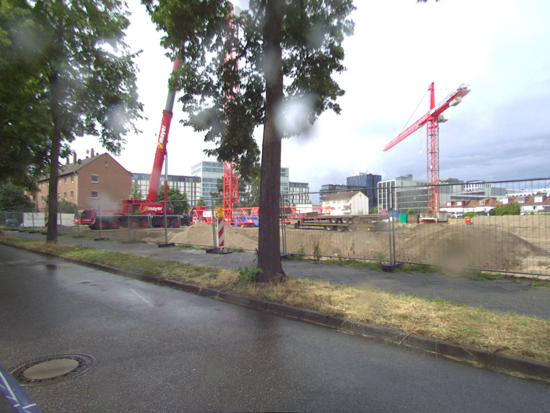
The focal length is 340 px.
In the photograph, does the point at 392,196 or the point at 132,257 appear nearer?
the point at 392,196

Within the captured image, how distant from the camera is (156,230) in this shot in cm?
4727

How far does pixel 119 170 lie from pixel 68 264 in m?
58.1

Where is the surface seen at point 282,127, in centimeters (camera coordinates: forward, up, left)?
(671, 151, -14)

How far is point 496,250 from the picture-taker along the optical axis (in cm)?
2807

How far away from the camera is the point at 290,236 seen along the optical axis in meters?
40.5

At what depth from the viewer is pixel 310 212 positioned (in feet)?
31.9

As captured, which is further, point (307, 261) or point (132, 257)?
point (132, 257)

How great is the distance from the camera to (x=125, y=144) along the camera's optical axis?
61.3 ft

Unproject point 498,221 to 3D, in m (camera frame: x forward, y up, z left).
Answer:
(74.52, -3.24, -48.43)

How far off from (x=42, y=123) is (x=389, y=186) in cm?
2440

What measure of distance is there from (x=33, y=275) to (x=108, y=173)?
59354 mm

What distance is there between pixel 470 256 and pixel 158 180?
41.0m

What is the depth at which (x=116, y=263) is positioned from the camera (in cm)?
1010

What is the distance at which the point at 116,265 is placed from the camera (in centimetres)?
975

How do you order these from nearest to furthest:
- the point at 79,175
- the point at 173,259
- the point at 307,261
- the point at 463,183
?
the point at 463,183 → the point at 307,261 → the point at 173,259 → the point at 79,175

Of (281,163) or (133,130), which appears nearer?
(281,163)

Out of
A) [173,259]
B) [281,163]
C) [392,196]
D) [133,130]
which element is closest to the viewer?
[281,163]

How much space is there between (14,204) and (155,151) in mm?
29605

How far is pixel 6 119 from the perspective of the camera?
83.7 feet

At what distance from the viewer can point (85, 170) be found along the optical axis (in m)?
59.5

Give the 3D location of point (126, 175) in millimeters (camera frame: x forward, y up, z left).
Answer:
(64961, 5662, 28239)

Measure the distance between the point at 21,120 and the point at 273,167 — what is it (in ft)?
76.2
